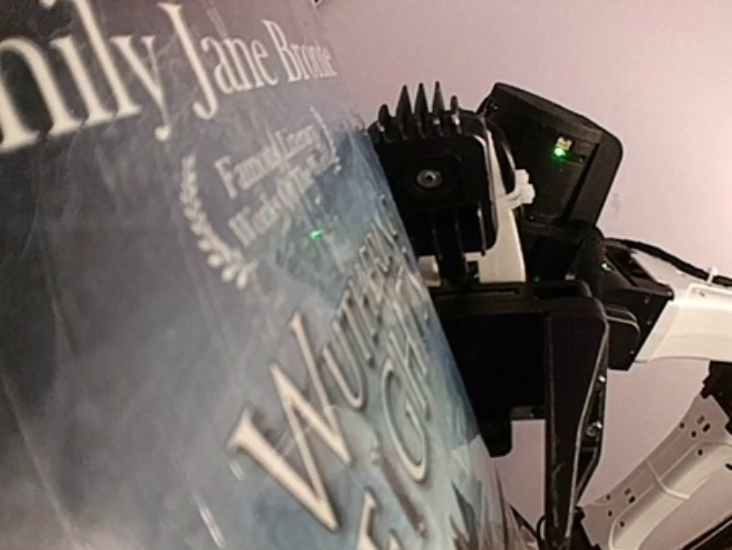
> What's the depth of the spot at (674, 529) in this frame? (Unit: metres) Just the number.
0.685
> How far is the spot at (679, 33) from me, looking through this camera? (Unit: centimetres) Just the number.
60.7
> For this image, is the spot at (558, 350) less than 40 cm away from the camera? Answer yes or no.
Yes
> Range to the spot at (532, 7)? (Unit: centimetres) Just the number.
66.4
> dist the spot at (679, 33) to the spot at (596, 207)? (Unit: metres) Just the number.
0.536
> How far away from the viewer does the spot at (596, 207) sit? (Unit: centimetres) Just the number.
26.2
